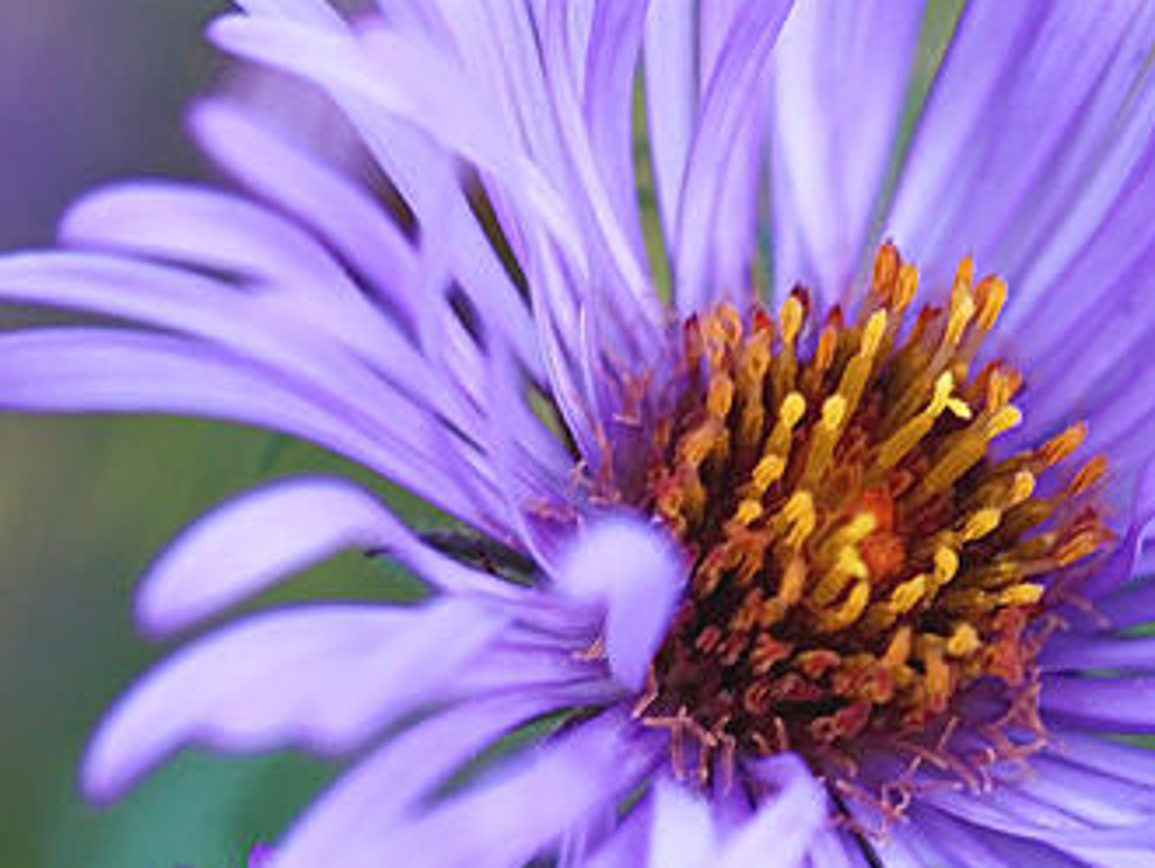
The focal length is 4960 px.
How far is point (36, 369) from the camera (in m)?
0.090
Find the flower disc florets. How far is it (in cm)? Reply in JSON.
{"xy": [855, 533], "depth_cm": 11.0}
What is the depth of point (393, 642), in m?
0.089
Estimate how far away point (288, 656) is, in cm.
8.8
